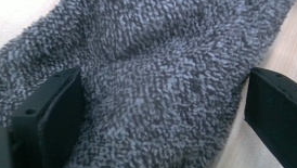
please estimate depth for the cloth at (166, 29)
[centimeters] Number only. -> 9.1
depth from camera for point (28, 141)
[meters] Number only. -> 0.064
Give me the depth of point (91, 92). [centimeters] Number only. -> 9.4
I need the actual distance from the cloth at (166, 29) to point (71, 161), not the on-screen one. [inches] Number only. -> 2.3
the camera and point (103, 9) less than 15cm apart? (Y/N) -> Y
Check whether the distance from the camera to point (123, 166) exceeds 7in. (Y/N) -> N
